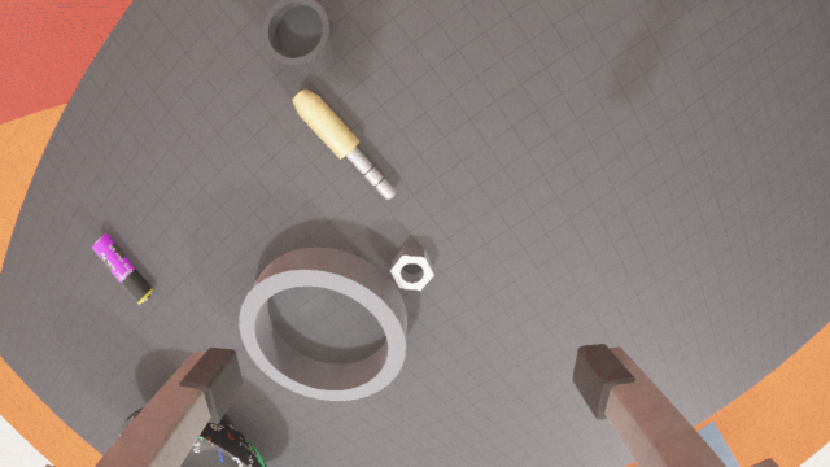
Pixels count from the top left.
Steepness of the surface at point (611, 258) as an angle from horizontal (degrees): 0 deg
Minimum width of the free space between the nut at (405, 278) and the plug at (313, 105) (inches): 1 inch
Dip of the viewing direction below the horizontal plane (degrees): 65 deg
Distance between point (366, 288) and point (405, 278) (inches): 1 inch
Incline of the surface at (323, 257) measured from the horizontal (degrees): 90 deg
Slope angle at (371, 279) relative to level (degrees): 90 deg
